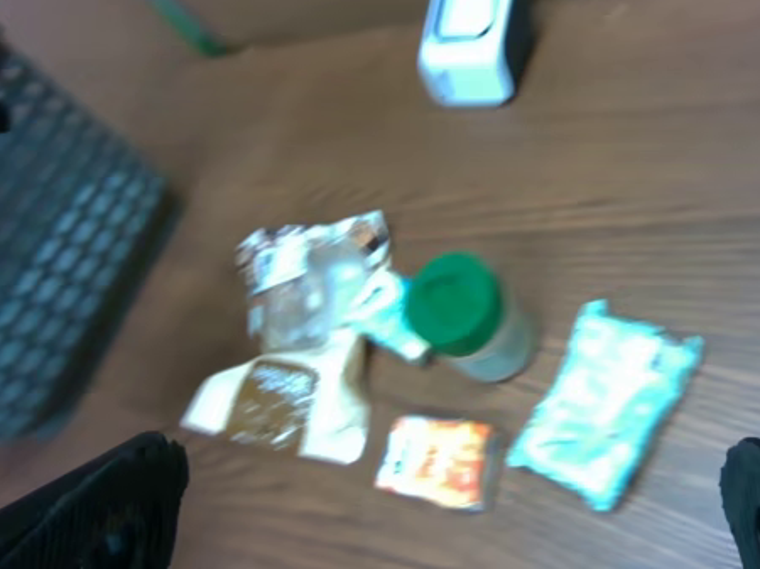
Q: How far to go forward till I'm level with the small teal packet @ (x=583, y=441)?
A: 18.3 centimeters
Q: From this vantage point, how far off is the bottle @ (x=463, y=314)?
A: 34.0 centimeters
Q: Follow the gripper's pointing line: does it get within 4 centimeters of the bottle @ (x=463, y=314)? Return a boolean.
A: False
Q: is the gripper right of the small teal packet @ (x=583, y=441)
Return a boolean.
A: False
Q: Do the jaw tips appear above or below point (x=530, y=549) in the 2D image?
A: Above
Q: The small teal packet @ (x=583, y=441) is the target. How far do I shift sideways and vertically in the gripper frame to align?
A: 7.0 centimeters to the right, 16.4 centimeters down
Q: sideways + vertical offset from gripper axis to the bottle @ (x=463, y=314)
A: 0.2 centimeters to the left, 10.0 centimeters down
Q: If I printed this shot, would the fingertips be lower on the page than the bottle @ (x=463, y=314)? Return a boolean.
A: True
